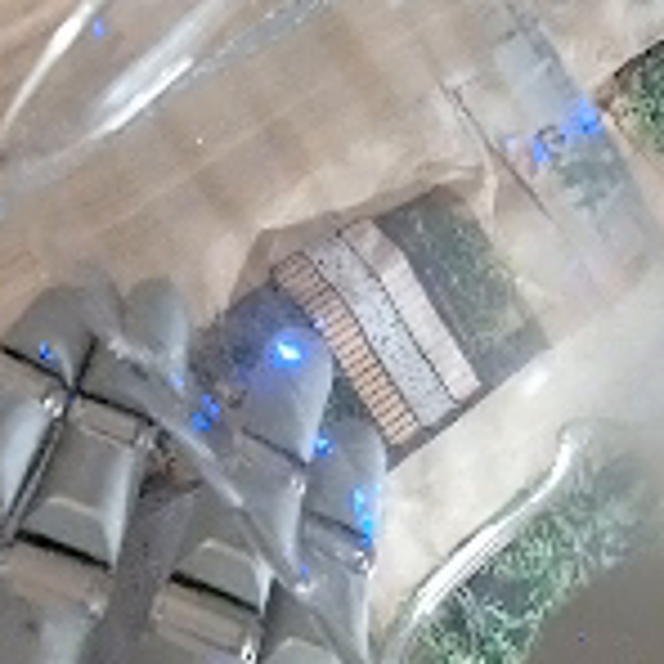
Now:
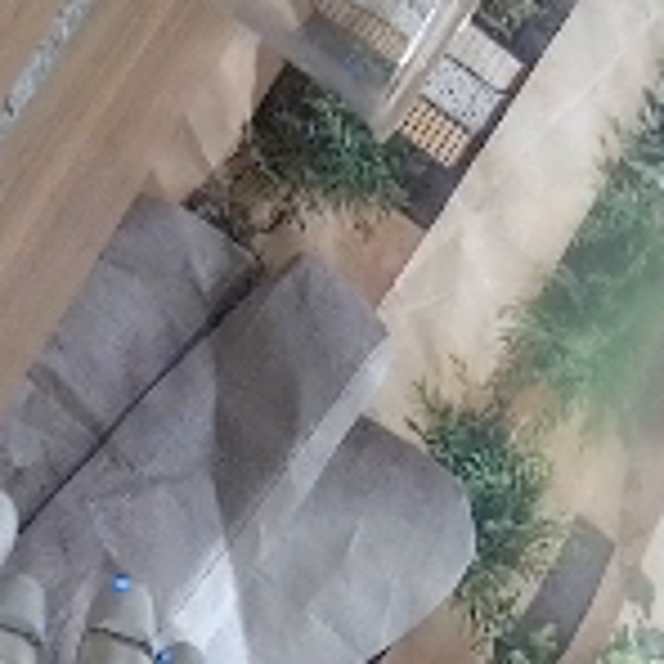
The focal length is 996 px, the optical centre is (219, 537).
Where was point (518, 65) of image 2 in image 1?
[476, 383]
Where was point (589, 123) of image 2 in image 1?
[524, 467]
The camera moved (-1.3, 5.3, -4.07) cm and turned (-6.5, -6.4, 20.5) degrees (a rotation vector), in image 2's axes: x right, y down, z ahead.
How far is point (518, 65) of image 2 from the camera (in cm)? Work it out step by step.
In image 1: (476, 383)
Lens distortion: small, but non-square pixels can throw off triangulation
Estimated depth ≈ 61.5 cm
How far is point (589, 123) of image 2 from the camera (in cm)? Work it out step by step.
In image 1: (524, 467)
Lens distortion: small, but non-square pixels can throw off triangulation
Estimated depth ≈ 62.0 cm
